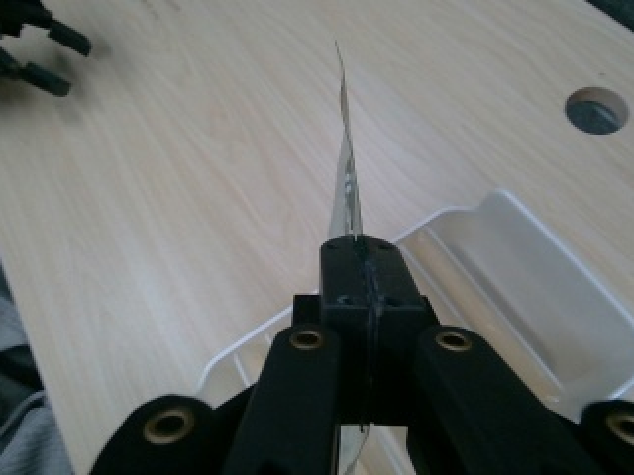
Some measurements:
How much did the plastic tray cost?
Can't tell from the photo.
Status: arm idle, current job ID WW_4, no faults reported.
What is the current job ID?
WW_4
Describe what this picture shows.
A black gripper holds a thin, shiny, sheet-like item edge-on above a light wood table, with a translucent white plastic tray underneath.
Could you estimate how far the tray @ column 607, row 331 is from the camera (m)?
Around 0.27 meters
